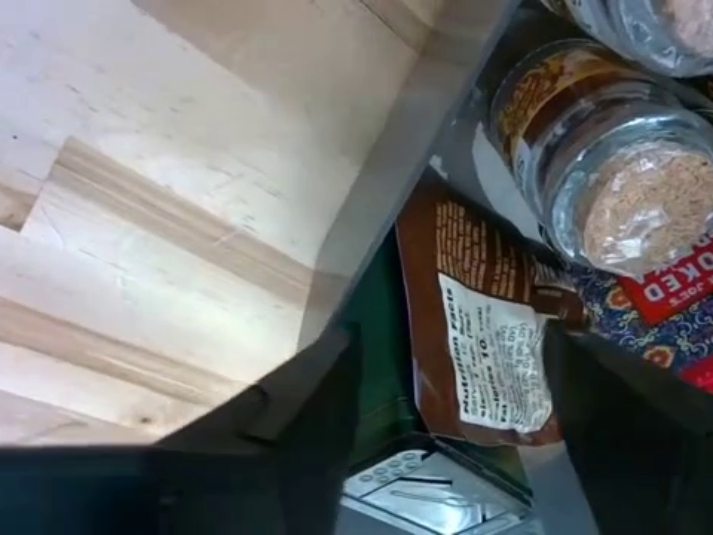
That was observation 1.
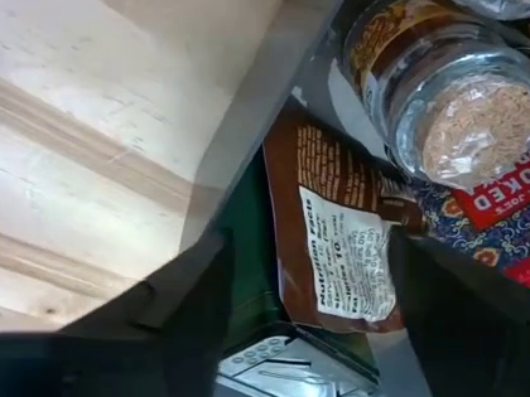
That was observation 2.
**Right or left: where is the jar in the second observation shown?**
right

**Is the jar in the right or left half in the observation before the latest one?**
right

